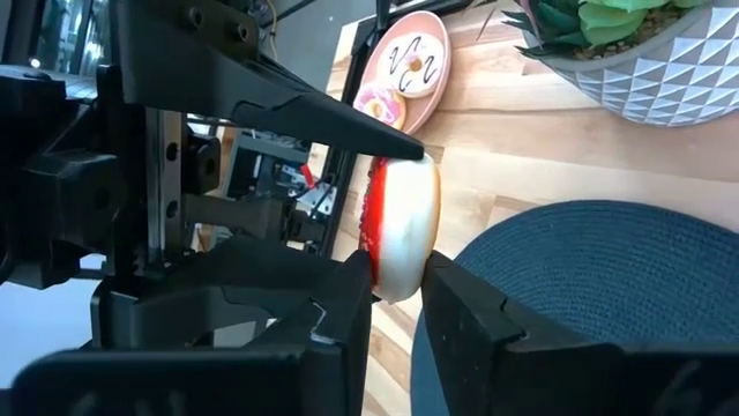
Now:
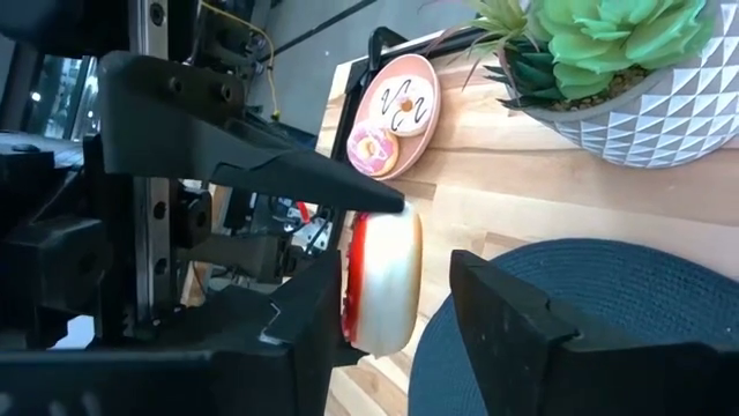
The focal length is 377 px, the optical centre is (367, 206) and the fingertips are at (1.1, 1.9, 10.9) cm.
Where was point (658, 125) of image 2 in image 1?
[687, 74]
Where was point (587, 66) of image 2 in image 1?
[617, 4]
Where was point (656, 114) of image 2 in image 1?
[687, 62]
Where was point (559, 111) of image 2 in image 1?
[581, 60]
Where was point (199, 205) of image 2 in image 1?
[208, 151]
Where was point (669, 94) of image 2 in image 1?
[704, 37]
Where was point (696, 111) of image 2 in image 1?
[730, 59]
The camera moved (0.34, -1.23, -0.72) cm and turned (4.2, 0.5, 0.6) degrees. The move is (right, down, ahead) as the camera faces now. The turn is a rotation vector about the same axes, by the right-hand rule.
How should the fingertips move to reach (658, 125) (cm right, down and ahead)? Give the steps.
In image 1: (687, 74)
Lens distortion: small
With the camera's turn undone = (687, 74) rotated by (-4.2, -0.5, -0.6) degrees = (673, 102)
Disparity in y = 102 - 125 = -23 px
Pixels from centre = 102 - 206 = -104 px
Depth = (focal length × move down - pixels from centre × move ahead) / disparity = (377 × (-1.23) - (-104) × (-0.72)) / (-23) = (-463.71 - 74.88) / (-23) = -538.59 / (-23) = 23.4 cm
Right of the camera ≈ 18.4 cm
Down from the camera ≈ -5.1 cm
From the fingertips = (right, down, depth) - fingertips = (18.4, -5.1, 23.4) - (1.1, 1.9, 10.9) = (17.3, -7.0, 12.5) cm
Would the fingertips close on that exact spot? no
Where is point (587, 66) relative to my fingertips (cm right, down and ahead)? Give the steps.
In image 1: (617, 4)
Lens distortion: small
With the camera's turn undone = (617, 4) rotated by (-4.2, -0.5, -0.6) degrees = (602, 37)
Disparity in y = 37 - 66 = -29 px
Pixels from centre = 37 - 206 = -169 px
Depth = (focal length × move down - pixels from centre × move ahead) / disparity = (377 × (-1.23) - (-169) × (-0.72)) / (-29) = (-463.71 - 121.68) / (-29) = -585.39 / (-29) = 20.2 cm
Right of the camera = (x - centre x) × depth / focal length = (587 - 367) × 20.2 / 377 = 11.8 cm
Down from the camera = (y - centre y) × depth / focal length = (66 - 206) × 20.2 / 377 = -7.5 cm
From the fingertips = (right, down, depth) - fingertips = (11.8, -7.5, 20.2) - (1.1, 1.9, 10.9) = (10.7, -9.4, 9.3) cm
Would the fingertips close on that exact spot? no
